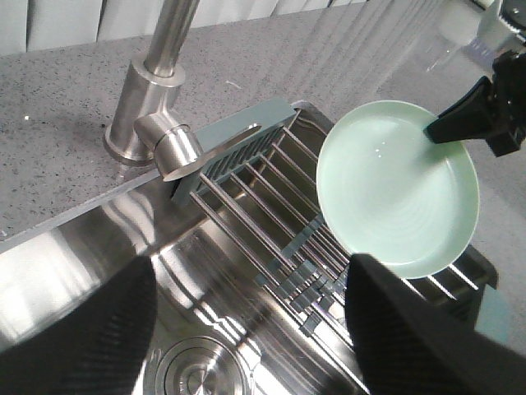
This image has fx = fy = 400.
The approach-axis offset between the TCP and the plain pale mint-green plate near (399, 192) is 29.7 cm.
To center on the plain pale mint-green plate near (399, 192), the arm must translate right.
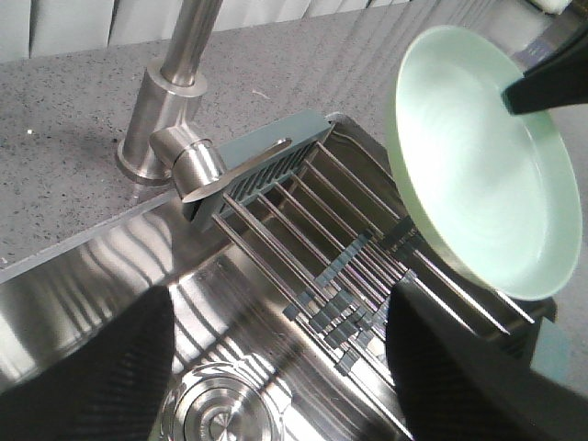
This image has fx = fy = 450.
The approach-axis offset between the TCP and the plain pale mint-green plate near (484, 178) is 22.8 cm.
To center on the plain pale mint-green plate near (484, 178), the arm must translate right.
